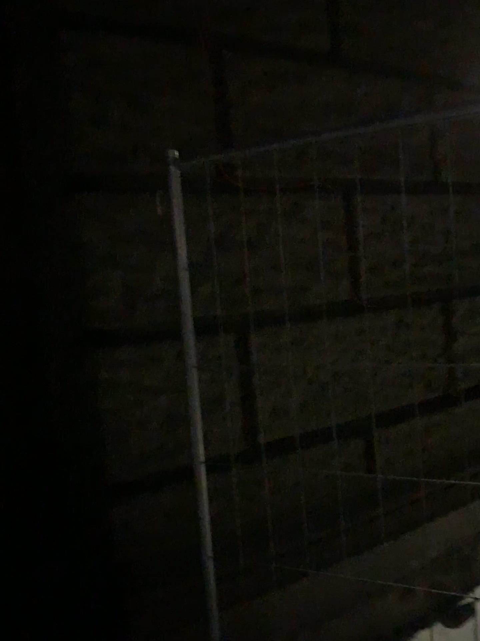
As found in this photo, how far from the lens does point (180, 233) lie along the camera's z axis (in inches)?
61.5

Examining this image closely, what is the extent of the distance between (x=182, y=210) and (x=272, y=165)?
0.43 metres

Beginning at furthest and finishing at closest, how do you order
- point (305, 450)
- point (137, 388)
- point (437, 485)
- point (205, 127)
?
point (437, 485) → point (305, 450) → point (205, 127) → point (137, 388)

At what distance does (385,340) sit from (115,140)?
141 cm

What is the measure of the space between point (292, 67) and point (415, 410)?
161cm

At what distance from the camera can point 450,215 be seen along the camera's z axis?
2613 mm

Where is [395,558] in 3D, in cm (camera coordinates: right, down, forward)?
(69, 107, 234)

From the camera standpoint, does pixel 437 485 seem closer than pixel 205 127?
No

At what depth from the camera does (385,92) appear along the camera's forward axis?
7.82 ft

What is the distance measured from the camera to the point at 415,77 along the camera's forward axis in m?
2.50

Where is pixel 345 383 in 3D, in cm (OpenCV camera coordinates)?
(45, 29, 225)

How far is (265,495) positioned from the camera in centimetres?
206

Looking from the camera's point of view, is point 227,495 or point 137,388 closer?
point 137,388

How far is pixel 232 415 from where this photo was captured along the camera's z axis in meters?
2.01

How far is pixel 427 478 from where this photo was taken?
2.54m

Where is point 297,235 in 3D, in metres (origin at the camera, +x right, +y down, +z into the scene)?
(0.23, -0.31, 2.11)

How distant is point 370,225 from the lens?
7.60 feet

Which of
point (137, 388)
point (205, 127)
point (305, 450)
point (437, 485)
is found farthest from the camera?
point (437, 485)

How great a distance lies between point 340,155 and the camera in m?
2.23

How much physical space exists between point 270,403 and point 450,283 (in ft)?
3.94

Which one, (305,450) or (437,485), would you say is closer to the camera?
(305,450)

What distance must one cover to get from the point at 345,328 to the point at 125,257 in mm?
987

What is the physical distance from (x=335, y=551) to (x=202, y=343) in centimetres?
105
